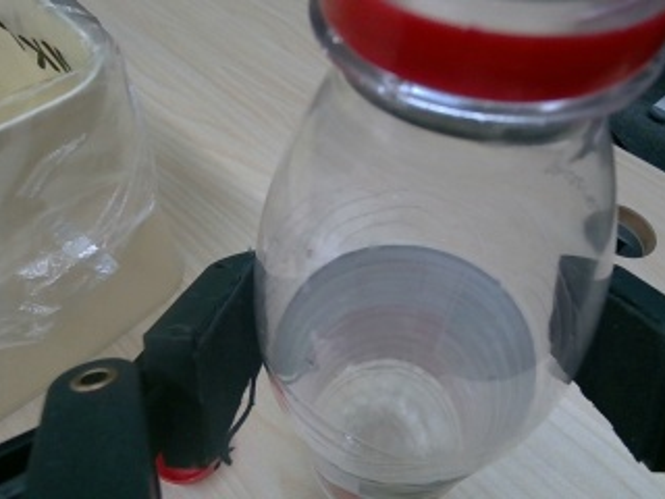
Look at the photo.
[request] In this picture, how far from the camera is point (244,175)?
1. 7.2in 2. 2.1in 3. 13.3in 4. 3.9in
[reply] 3.
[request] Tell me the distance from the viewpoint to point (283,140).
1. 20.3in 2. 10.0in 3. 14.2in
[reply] 3.
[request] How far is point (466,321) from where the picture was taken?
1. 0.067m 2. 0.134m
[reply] 1.
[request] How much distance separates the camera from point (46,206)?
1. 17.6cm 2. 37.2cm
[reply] 1.
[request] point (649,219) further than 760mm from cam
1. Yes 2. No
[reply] 2.
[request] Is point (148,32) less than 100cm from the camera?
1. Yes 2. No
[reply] 1.
